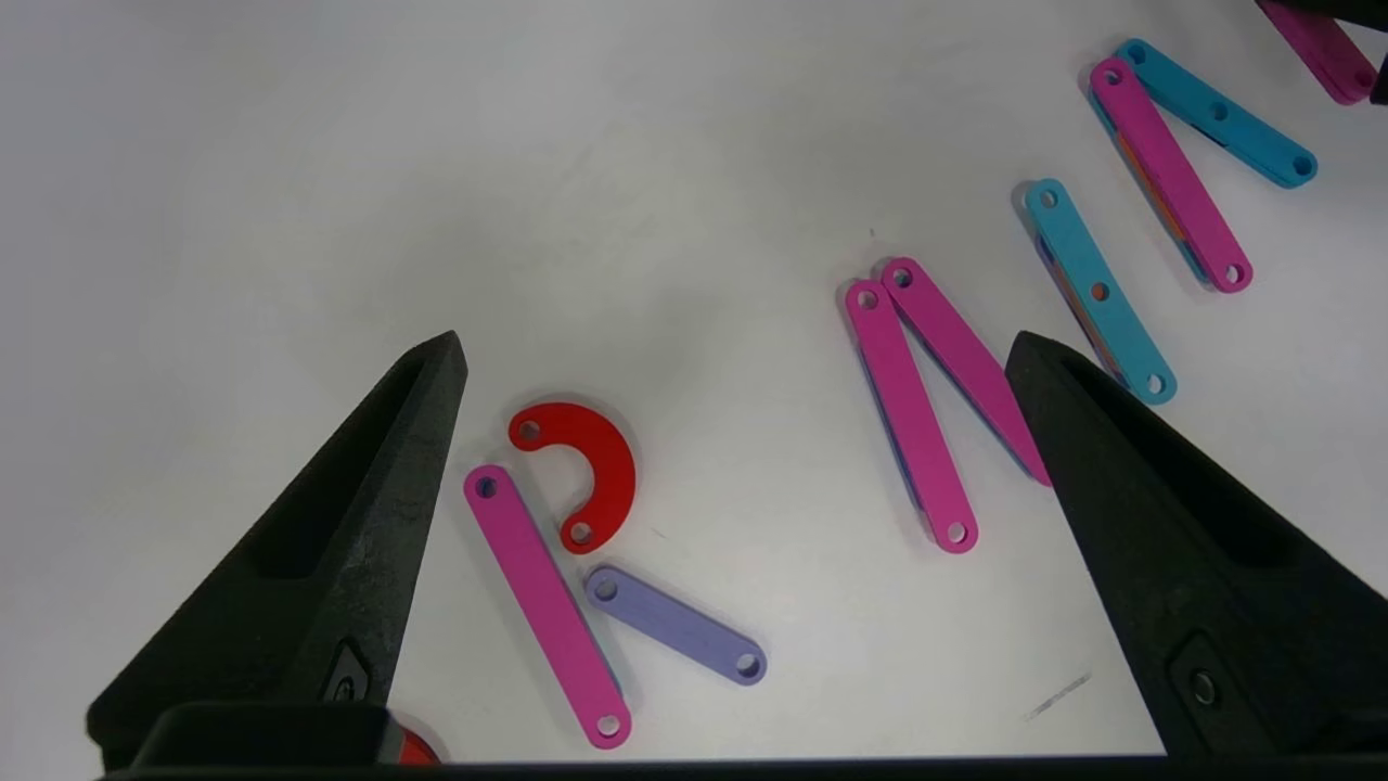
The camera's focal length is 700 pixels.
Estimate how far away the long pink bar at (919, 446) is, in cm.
31.5
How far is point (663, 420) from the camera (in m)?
0.318
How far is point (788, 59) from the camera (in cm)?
33.7
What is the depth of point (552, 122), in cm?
32.6
